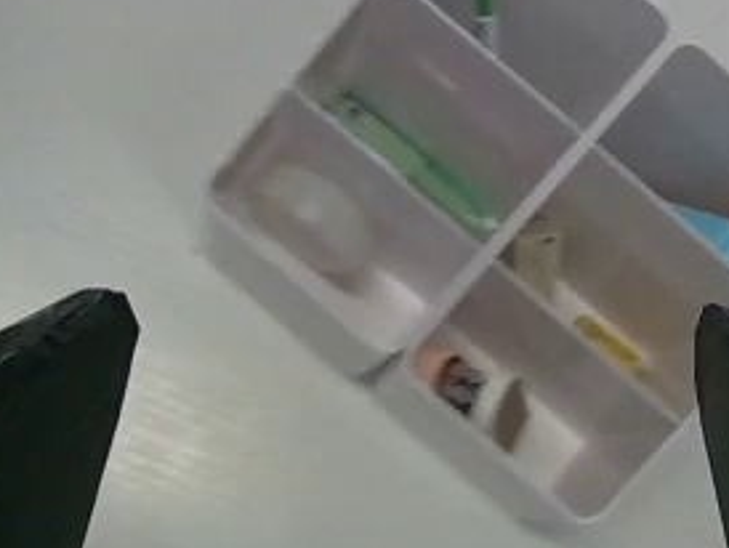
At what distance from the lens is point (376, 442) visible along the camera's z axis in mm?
444

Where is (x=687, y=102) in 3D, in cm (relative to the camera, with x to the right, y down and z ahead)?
(12.3, -6.5, 38.7)

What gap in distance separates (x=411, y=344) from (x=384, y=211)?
56 mm

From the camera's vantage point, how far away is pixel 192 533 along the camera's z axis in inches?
16.66

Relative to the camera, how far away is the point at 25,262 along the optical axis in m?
0.435

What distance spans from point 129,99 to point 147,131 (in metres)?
0.017

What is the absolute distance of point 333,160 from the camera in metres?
0.396

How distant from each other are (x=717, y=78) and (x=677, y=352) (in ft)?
0.415

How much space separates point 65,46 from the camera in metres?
0.458

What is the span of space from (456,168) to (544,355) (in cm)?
9.3

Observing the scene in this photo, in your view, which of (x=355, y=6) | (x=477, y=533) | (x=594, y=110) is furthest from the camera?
(x=477, y=533)

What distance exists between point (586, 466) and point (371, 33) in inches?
7.71

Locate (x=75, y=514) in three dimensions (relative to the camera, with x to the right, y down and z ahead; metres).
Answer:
(-0.036, 0.030, 0.137)

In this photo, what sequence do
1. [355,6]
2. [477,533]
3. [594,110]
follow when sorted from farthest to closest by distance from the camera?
[477,533] → [594,110] → [355,6]

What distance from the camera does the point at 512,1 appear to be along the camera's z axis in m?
0.399

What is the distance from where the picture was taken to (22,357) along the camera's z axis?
12.1 cm

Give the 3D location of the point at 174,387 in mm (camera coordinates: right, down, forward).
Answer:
(-76, 45, 435)

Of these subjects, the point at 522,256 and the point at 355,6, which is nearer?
the point at 355,6

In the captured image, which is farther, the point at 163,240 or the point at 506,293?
the point at 163,240

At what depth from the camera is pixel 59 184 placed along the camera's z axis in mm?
445

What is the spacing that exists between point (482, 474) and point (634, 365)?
0.295ft

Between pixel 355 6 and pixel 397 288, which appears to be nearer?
pixel 355 6

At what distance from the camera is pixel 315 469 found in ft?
1.434
